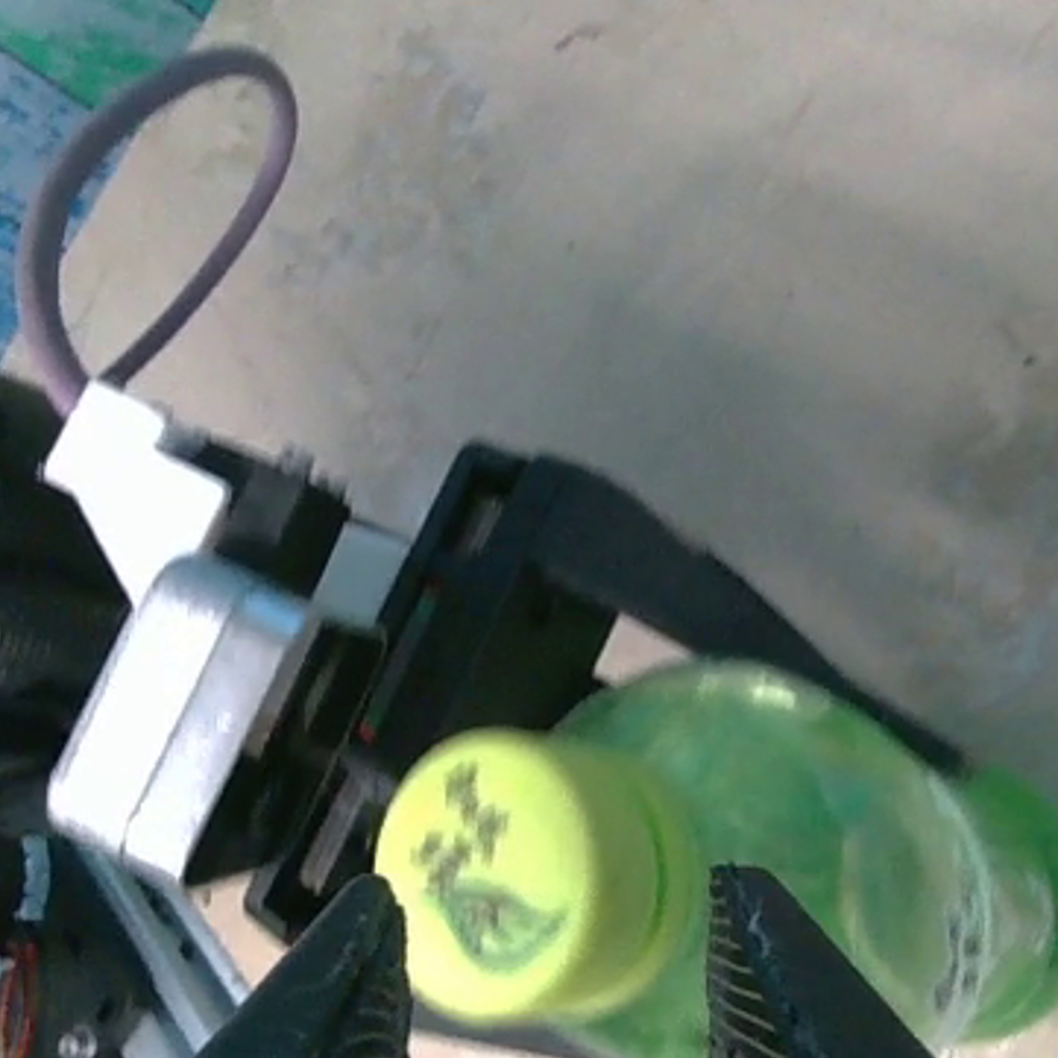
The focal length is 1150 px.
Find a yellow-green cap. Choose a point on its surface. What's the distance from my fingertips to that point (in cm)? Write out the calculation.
Where the fingertips would meet: pixel (557, 929), depth ≈ 9.6 cm
Yellow-green cap: pixel (534, 854), depth ≈ 11.7 cm
Ahead = object depth - fingertip depth = 11.7 - 9.6 = 2.1 cm
Right of the fingertips ≈ -0.2 cm
Down from the fingertips ≈ 0.0 cm
Straight-line distance = √(ahead² + right² + down²) = √(2.1² + (-0.2)² + 0.0²) = 2.1 cm
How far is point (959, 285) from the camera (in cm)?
34.5
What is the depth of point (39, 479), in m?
0.218
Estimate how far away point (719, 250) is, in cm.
39.6
